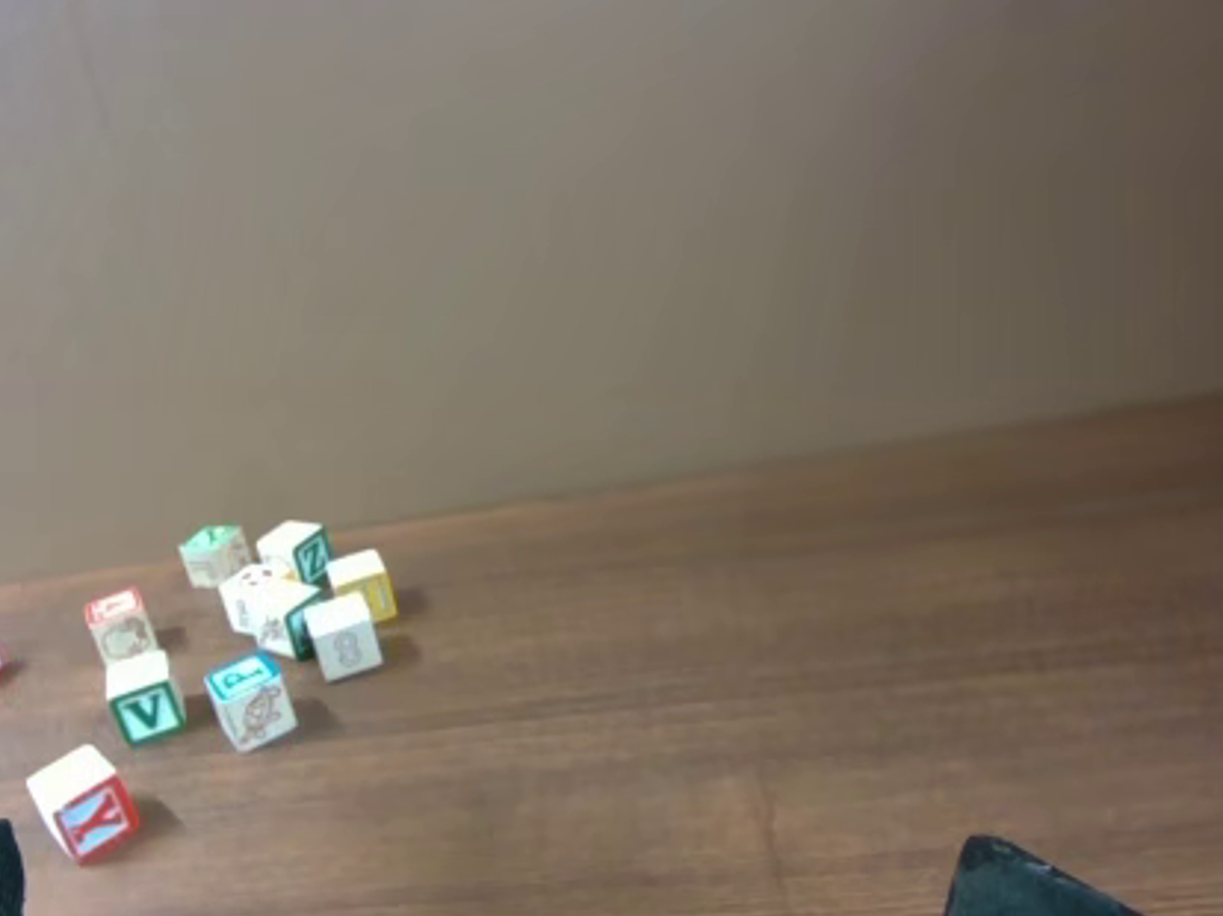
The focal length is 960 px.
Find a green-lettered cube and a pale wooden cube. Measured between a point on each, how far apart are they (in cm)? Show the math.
Green-lettered cube: pixel (143, 689), depth ~ 45.3 cm
Pale wooden cube: pixel (246, 692), depth ~ 43.0 cm
Difference in the image plane ~ 5.5 cm
Depth difference = 45.3 - 43.0 = 2.3 cm
Distance = sqrt(difference in the image plane**2 + depth difference**2) = sqrt(5.5**2 + 2.3**2) = 6.0 cm
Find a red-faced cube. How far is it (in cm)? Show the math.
Pixel: (75, 787)
Edges: (58, 759), (111, 849)
Span in the image = sqrt((111 - 58)**2 + (849 - 759)**2) = 104 px
Real span ~ 4.3 cm
Depth = focal length * real span / span in the image = 960 * 4.3 / 104 = 39.7 cm
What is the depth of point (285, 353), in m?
0.604
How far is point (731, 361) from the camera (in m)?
0.597
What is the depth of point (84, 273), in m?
0.584
